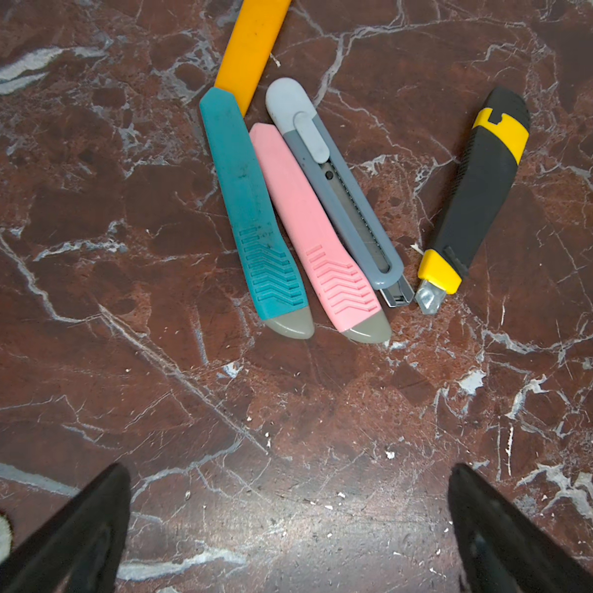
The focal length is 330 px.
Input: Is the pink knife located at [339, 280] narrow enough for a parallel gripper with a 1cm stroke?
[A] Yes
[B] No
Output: [B] No
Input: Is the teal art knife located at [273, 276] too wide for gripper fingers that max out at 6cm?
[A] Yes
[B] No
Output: [B] No
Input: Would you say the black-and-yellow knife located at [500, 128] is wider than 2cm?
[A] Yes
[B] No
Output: [A] Yes
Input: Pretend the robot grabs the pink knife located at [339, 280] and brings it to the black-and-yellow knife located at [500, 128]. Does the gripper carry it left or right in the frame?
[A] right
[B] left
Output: [A] right
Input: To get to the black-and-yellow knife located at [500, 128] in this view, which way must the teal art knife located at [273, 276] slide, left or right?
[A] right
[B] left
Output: [A] right
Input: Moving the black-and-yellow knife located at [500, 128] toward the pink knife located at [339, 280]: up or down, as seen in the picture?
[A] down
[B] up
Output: [A] down
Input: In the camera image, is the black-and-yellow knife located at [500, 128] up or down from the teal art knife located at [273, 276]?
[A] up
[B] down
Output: [A] up
